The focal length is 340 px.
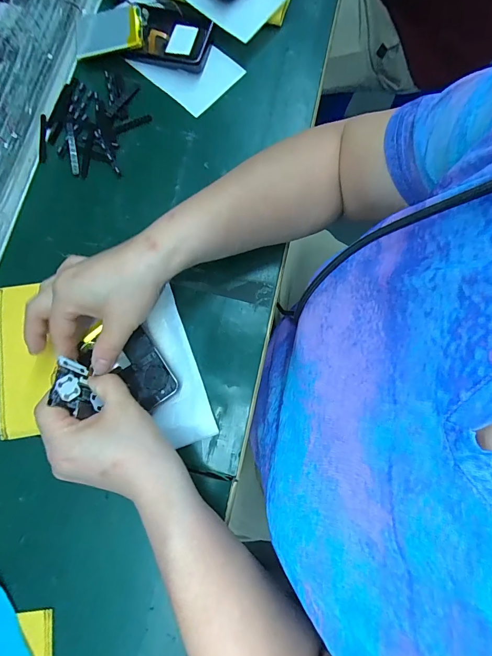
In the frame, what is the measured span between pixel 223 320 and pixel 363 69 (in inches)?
26.85

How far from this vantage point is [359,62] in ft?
2.257

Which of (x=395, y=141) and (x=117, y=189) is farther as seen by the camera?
(x=117, y=189)

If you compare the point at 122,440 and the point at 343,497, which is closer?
the point at 343,497

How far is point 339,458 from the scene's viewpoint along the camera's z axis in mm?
203

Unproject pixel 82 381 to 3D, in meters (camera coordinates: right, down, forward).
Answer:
(-0.145, 0.048, 0.304)

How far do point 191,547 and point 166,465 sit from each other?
61 mm

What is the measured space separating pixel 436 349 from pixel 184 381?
0.234 m

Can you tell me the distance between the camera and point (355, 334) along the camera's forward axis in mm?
225

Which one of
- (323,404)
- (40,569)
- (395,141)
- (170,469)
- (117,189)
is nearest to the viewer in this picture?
(323,404)

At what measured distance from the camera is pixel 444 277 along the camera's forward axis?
0.175 meters

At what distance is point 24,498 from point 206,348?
224 mm

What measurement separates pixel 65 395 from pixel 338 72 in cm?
80.9

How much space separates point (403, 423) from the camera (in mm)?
184

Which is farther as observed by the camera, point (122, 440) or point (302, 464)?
point (122, 440)

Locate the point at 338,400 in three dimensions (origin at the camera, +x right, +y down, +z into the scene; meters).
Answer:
(0.058, 0.046, 0.217)

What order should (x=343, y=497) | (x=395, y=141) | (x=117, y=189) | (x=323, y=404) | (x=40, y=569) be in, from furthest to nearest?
1. (x=117, y=189)
2. (x=40, y=569)
3. (x=395, y=141)
4. (x=323, y=404)
5. (x=343, y=497)

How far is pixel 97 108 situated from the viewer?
40.1 centimetres

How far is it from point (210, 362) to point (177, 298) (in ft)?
0.252

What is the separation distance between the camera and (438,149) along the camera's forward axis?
0.696 ft

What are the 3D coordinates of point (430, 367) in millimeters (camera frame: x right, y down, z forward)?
(96, 21, 178)

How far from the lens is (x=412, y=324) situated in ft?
0.631

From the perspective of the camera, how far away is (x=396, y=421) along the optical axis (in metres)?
0.188
